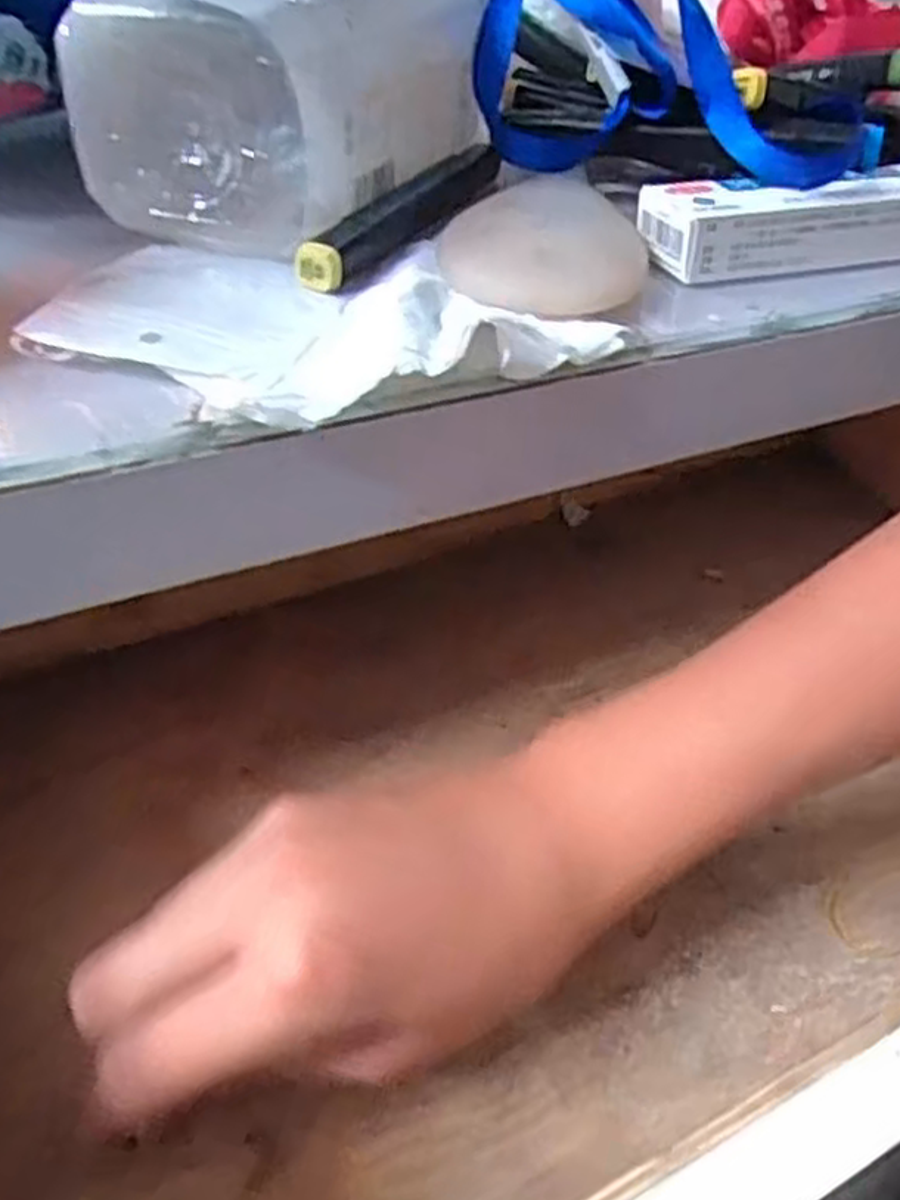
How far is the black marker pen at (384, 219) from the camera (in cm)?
33.9
